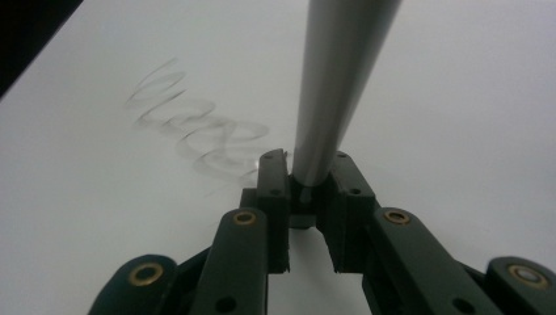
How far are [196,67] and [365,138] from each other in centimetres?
11.0

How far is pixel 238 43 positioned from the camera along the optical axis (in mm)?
171

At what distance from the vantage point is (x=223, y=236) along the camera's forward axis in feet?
0.21

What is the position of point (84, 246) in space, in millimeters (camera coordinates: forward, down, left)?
(149, 47, 102)

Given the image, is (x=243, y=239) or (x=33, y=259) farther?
(x=33, y=259)

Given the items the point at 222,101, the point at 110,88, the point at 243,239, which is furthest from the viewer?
the point at 110,88

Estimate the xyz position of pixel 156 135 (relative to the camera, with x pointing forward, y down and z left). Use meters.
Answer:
(0.163, -0.012, 0.069)

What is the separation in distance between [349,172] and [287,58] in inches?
3.52

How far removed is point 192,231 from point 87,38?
0.653 feet

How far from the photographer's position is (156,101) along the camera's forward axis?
0.570 ft

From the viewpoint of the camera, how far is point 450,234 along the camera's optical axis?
109 mm

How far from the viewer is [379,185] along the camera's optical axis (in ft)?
0.41

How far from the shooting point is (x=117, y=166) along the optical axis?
16.4 cm

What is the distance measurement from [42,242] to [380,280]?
0.603 ft

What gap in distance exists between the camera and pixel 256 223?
0.228ft

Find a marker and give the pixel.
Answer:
(332,84)

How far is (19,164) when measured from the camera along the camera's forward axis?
19.4 centimetres

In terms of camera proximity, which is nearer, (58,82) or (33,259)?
(33,259)
